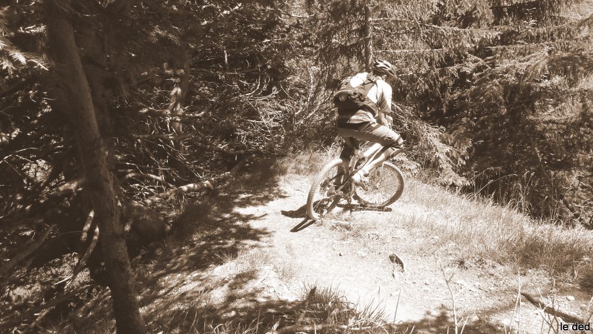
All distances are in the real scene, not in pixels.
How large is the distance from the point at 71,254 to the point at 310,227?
3.85 m

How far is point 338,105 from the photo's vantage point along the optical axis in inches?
207

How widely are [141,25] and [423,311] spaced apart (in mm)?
3837

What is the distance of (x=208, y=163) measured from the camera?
8.17 metres

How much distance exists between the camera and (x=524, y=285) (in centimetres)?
419

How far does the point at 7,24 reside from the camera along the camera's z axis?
212 cm

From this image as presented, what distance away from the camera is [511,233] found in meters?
4.96

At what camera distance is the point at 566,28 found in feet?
28.9

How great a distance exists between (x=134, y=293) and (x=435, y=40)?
740 centimetres

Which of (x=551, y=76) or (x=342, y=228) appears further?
(x=551, y=76)

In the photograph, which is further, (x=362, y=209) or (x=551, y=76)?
(x=551, y=76)

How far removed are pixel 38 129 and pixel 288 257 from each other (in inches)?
142

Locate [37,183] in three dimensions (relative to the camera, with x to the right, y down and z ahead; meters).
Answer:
(-3.40, 0.22, 4.90)

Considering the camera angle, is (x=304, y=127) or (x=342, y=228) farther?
(x=304, y=127)

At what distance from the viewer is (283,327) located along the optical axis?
3.23m

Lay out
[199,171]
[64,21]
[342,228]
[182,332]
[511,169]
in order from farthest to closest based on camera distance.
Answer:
[511,169]
[199,171]
[342,228]
[182,332]
[64,21]

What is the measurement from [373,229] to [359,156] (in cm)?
114

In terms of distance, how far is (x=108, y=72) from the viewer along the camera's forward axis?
3370 millimetres

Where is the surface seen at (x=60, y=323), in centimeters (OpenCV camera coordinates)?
(-290, 192, 456)

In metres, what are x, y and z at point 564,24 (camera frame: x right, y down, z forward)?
(6.51, -3.45, 8.85)

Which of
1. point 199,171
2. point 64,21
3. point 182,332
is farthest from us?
point 199,171

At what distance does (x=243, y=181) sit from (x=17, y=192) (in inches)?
147

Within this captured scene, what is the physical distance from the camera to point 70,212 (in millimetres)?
5441
